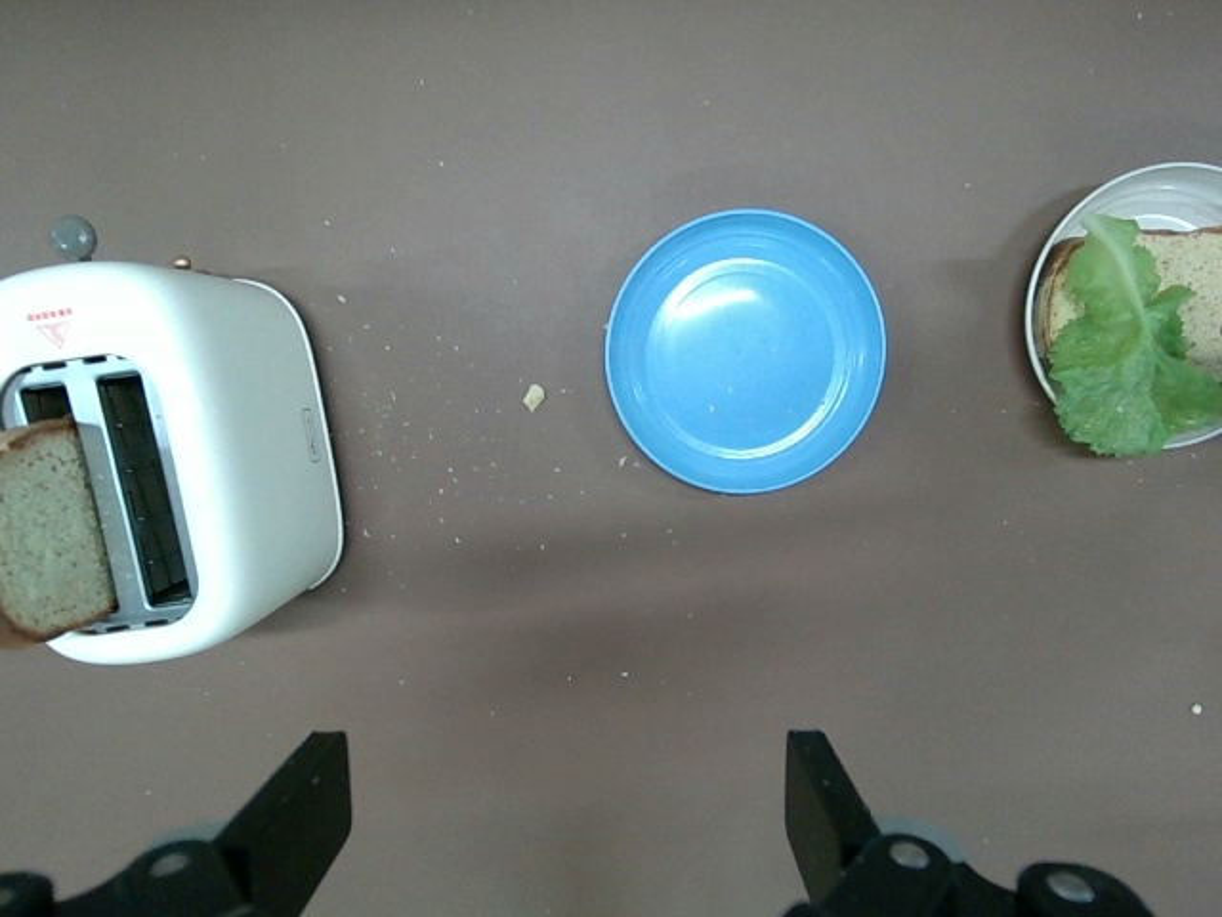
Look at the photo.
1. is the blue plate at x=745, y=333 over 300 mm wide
No
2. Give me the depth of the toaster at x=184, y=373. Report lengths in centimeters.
39.2 cm
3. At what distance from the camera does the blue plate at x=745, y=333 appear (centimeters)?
53.6 cm
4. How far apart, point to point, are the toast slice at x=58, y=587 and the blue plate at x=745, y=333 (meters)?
0.442 m
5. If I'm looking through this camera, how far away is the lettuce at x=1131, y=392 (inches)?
19.9 in
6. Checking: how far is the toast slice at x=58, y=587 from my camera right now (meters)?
0.376 m
